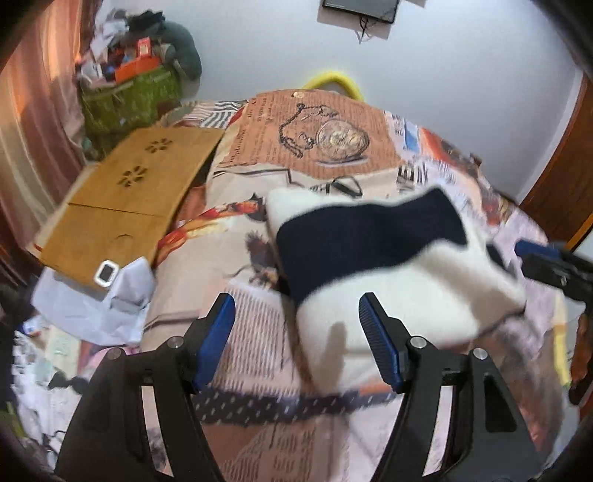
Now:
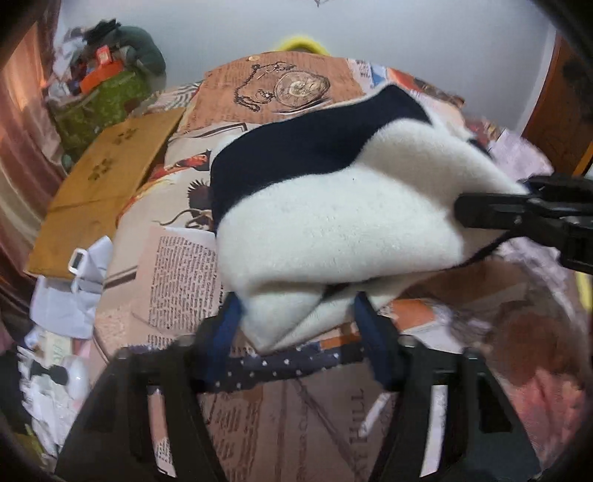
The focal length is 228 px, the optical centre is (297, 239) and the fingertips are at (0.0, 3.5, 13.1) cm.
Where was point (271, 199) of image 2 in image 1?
[349, 294]
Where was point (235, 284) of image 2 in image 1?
[317, 354]
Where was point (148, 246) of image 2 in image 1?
[211, 294]
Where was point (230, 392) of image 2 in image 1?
[288, 423]
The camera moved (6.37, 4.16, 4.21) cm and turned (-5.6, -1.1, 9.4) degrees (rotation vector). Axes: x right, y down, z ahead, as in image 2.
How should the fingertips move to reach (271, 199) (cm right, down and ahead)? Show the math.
Same point in image 1: (349, 294)
Lens distortion: small
Without the rotation = (349, 294) rotated by (5.6, 1.1, -9.4) degrees = (359, 262)
Disparity in x = 359 − 271 = 88 px
Pixels from centre = 359 − 297 = 62 px
Depth = (focal length × move right − pixels from centre × move ahead) / disparity = (228 × 6.37 − 62 × 4.21) / 88 = (1452.36 − 261.02) / 88 = 1191.34 / 88 = 13.5 cm
Right of the camera = (x − centre x) × depth / focal length = (271 − 297) × 13.5 / 228 = -1.5 cm
Down from the camera = (y − centre y) × depth / focal length = (199 − 239) × 13.5 / 228 = -2.4 cm
Offset = (right, down, depth) − fingertips = (-1.5, -2.4, 13.5) − (0.0, 3.5, 13.1) = (-1.5, -5.9, 0.4) cm
Between the fingers? no
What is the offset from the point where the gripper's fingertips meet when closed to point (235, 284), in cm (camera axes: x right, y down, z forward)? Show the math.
Same point in image 1: (317, 354)
Lens distortion: small
Without the rotation = (317, 354) rotated by (5.6, 1.1, -9.4) degrees = (337, 323)
Disparity in x = 337 − 235 = 102 px
Pixels from centre = 337 − 297 = 40 px
Depth = (focal length × move right − pixels from centre × move ahead) / disparity = (228 × 6.37 − 40 × 4.21) / 102 = (1452.36 − 168.4) / 102 = 1283.96 / 102 = 12.6 cm
Right of the camera ≈ -3.5 cm
Down from the camera ≈ 2.6 cm
Offset = (right, down, depth) − fingertips = (-3.5, 2.6, 12.6) − (0.0, 3.5, 13.1) = (-3.5, -0.9, -0.5) cm
Between the fingers? maybe
